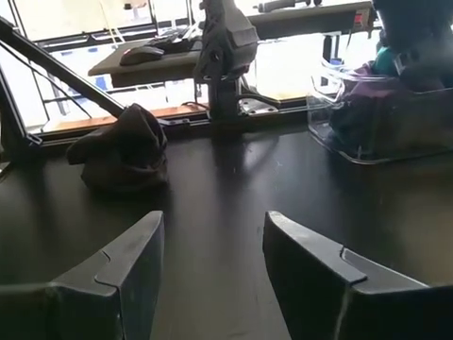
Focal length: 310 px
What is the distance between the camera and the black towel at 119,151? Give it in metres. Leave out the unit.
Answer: 0.362
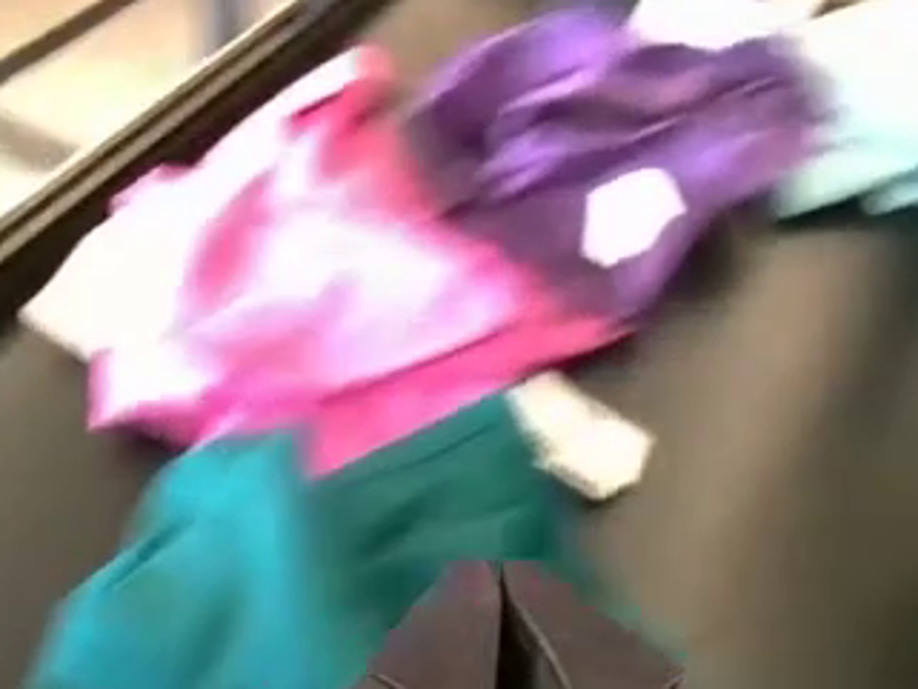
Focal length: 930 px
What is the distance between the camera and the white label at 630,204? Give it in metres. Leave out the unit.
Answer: 0.386
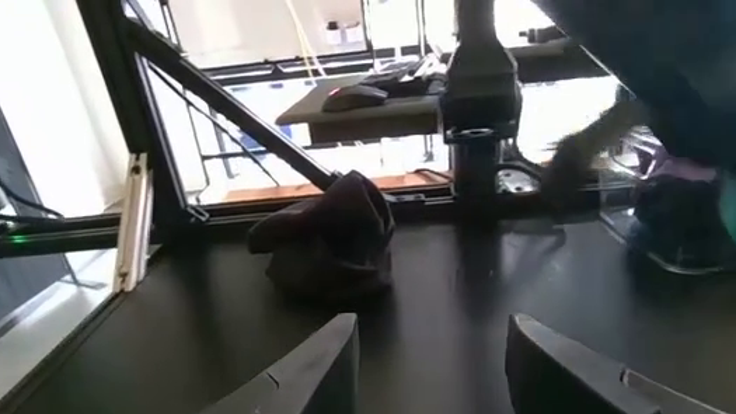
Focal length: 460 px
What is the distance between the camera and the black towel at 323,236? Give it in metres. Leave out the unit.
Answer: 0.369
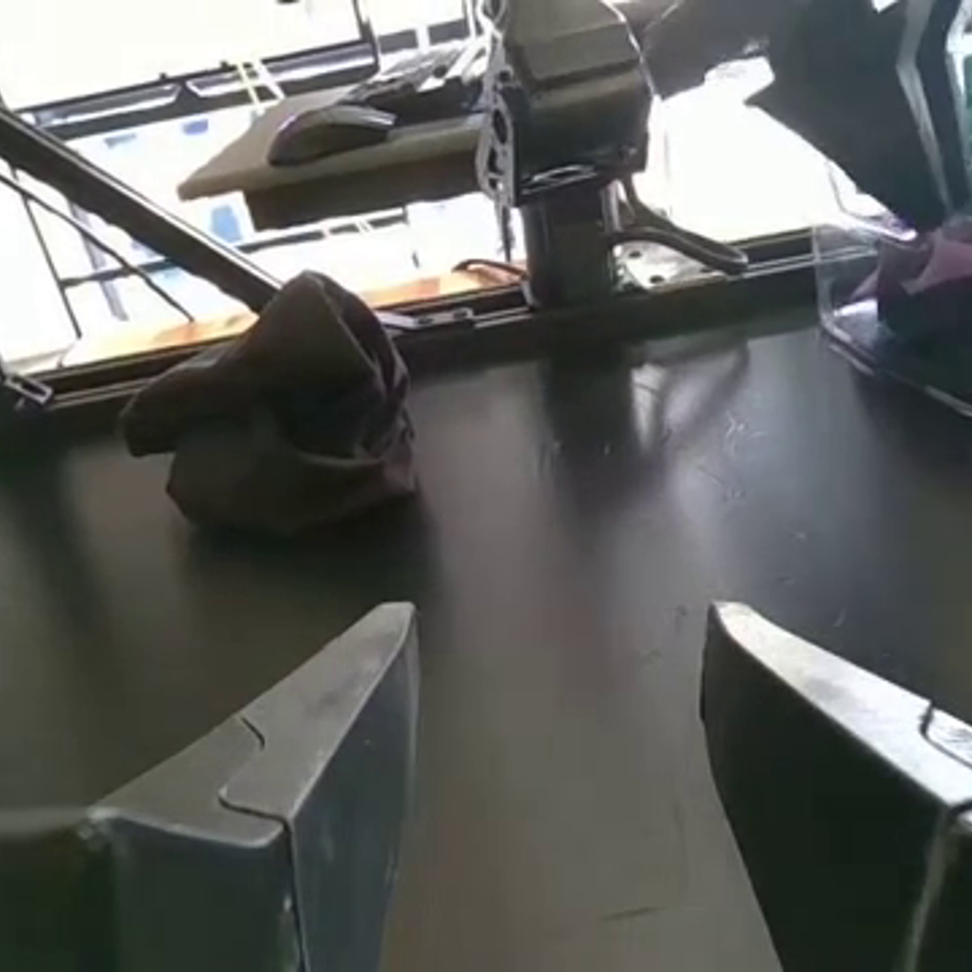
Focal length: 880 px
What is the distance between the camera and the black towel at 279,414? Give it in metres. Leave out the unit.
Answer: 0.358
